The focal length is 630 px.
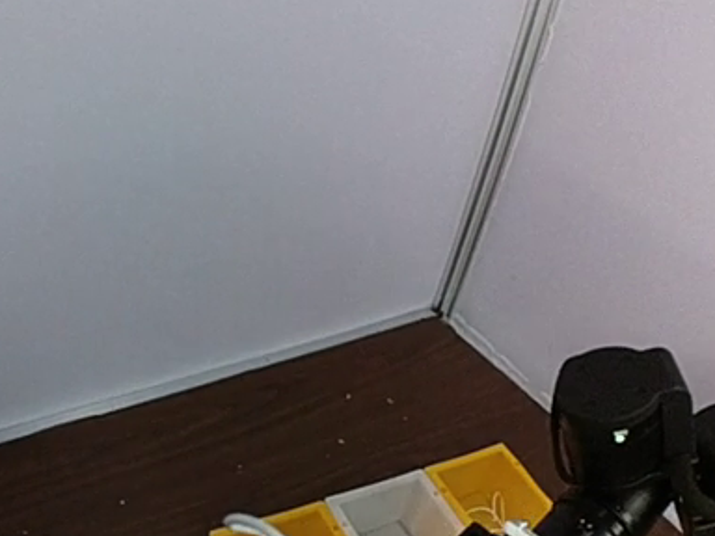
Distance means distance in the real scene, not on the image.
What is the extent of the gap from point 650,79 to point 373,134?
0.39m

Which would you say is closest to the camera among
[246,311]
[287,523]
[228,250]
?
[287,523]

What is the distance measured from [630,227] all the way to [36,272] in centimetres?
75.2

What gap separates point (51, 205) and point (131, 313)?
179 millimetres

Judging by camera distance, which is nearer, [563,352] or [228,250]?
[228,250]

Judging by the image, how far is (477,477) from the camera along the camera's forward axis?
0.69 metres

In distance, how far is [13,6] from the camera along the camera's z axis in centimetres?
45.3

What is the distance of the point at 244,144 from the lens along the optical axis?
689 mm

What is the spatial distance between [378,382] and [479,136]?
403 mm

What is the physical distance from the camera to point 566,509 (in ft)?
1.05

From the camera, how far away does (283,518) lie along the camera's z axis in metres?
0.55

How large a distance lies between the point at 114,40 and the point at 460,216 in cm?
64.0

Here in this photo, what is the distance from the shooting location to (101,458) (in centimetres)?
64.7

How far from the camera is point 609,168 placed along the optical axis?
0.83 metres

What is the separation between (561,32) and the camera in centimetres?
85.3

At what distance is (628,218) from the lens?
2.700 ft

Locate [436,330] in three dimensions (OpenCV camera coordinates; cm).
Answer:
(13.1, 10.2, 102.4)

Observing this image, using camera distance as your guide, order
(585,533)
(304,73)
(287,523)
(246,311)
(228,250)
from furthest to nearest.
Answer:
(246,311)
(228,250)
(304,73)
(287,523)
(585,533)

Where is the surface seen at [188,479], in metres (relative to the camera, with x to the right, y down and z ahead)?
(-0.188, 0.235, 0.655)

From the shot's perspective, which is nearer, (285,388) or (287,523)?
(287,523)

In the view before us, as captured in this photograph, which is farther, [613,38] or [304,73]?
[613,38]

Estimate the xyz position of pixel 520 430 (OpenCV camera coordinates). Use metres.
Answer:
(0.235, 0.228, 0.854)

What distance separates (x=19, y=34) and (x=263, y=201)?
355 mm
